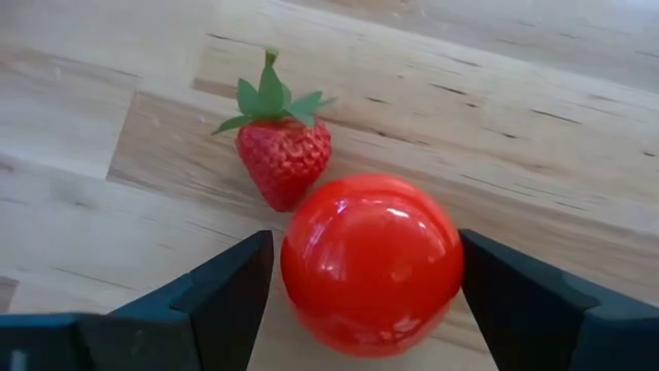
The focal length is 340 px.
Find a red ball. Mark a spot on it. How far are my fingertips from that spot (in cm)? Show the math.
Where the fingertips would meet: at (368, 243), depth: about 10.9 cm
Red ball: at (370, 262), depth: about 8.2 cm
Ahead = object depth - fingertip depth = 8.2 - 10.9 = -2.7 cm
Right of the fingertips: about -0.2 cm
Down from the fingertips: about 0.0 cm
Straight-line distance = sqrt(ahead^2 + right^2 + down^2) = sqrt((-2.7)^2 + (-0.2)^2 + 0.0^2) = 2.7 cm
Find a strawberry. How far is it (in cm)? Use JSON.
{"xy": [281, 149], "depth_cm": 10.1}
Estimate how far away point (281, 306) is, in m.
0.124
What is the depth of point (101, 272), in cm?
12.5
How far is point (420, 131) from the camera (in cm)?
13.3
